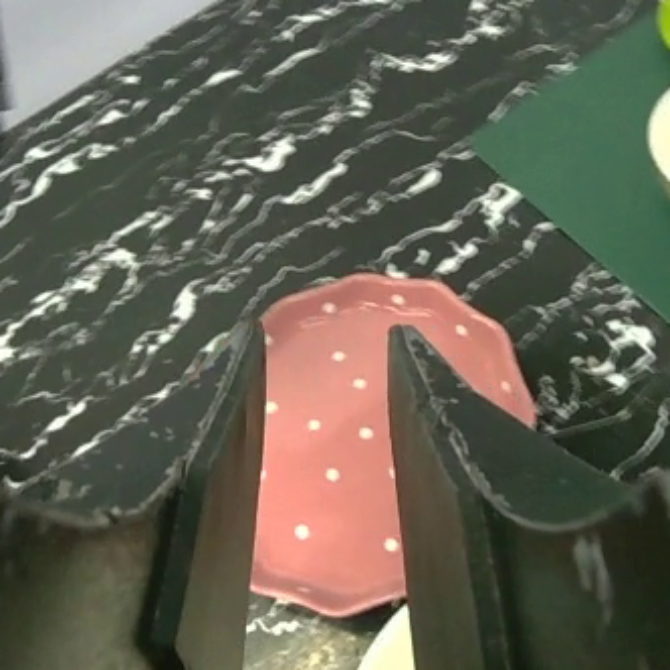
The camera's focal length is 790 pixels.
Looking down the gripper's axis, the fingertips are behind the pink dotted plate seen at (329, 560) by 5.3 centimeters.
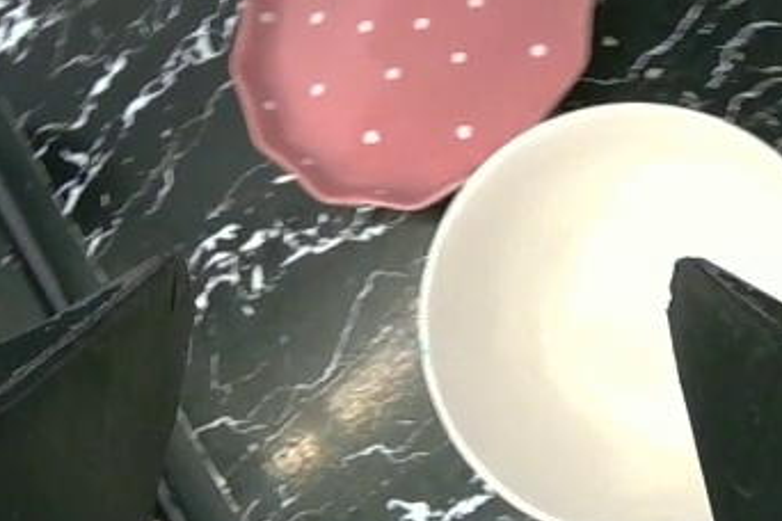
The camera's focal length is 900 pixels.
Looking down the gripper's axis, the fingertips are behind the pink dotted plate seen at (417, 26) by 26.2 centimeters.
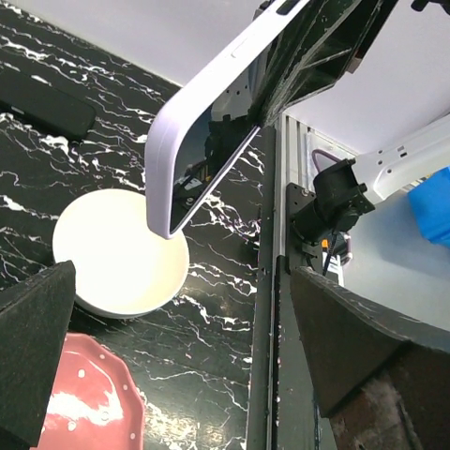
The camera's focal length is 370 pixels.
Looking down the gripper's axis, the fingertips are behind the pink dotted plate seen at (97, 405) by 2.1 centimeters.
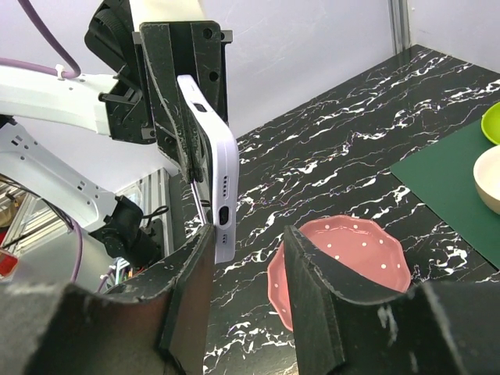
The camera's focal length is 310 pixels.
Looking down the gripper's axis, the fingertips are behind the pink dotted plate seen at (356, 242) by 15.4 centimeters.
